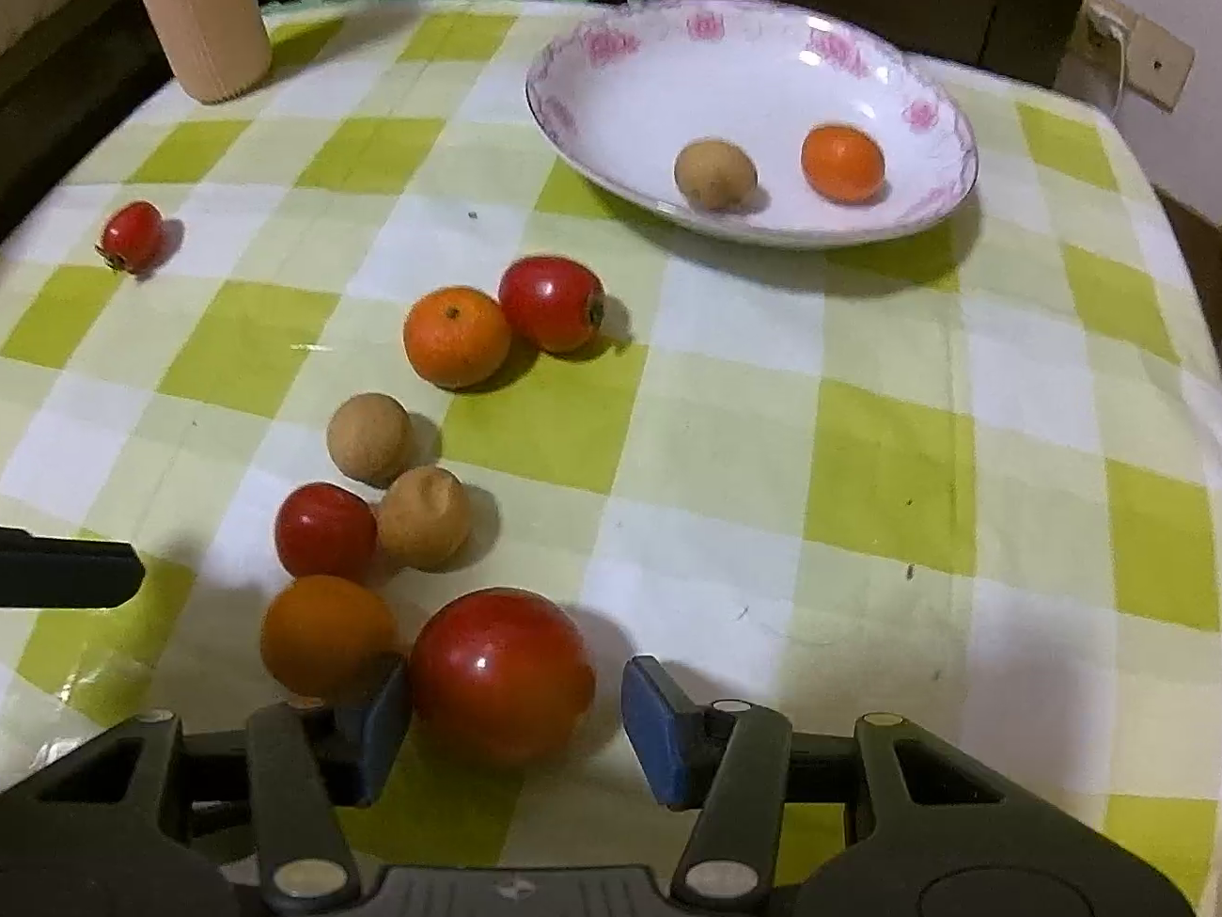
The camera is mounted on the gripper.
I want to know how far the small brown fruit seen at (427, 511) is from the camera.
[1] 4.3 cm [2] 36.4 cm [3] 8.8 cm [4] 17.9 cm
[4] 17.9 cm
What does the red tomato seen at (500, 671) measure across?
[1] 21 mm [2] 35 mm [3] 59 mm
[2] 35 mm
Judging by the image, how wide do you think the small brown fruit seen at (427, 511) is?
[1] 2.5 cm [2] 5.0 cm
[1] 2.5 cm
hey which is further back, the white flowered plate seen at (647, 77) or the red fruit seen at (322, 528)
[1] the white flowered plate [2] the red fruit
[1] the white flowered plate
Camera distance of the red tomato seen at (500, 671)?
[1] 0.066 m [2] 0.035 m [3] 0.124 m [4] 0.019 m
[3] 0.124 m
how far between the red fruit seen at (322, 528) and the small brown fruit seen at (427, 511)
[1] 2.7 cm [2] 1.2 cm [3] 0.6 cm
[1] 2.7 cm
